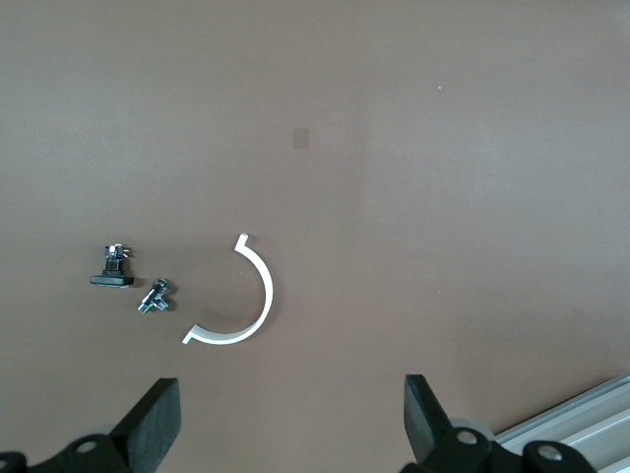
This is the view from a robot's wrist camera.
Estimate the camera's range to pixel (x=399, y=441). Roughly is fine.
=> 62 cm
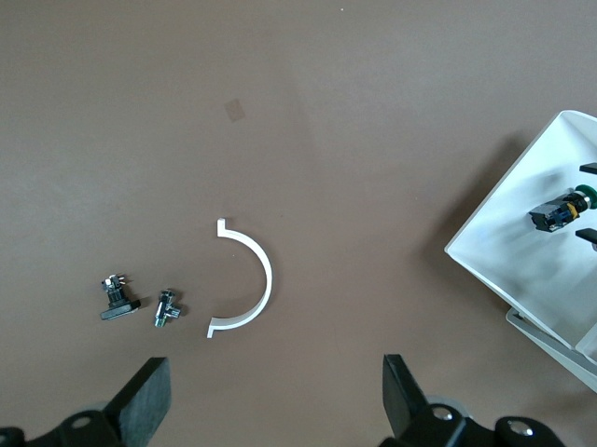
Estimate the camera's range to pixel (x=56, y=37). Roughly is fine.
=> 51 cm
